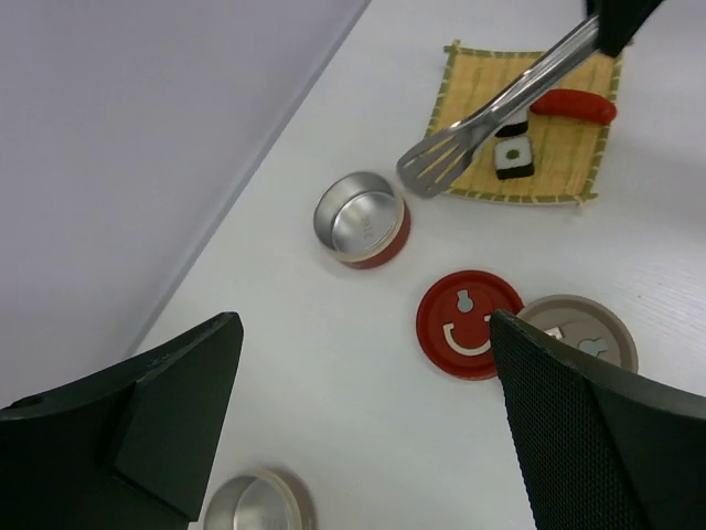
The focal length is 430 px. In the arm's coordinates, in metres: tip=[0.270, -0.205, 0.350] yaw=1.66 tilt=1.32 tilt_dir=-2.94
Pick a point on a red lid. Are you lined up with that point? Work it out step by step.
Red lid: pixel (455, 309)
Where the gripper would land, going straight down: (501, 412)
Gap right in the image ≈ -0.034 m
Gap up in the image ≈ 0.105 m
Image right, in the arm's axes = (cos(yaw), sin(yaw)) = (cos(1.66), sin(1.66)) = (-0.089, 0.996)
Image up, in the arm's axes = (-sin(yaw), cos(yaw)) = (-0.996, -0.089)
Move = gap right × image right + gap up × image up = -0.034 × (-0.089, 0.996) + 0.105 × (-0.996, -0.089) = (-0.102, -0.043) m
Goal = tip + move = (0.270, -0.205) + (-0.102, -0.043) = (0.168, -0.248) m
Distance to move = √((-0.102)² + (-0.043)²) = 0.111 m
Lined up (within 0.02 m)? 0.111 ≥ 0.02, so no
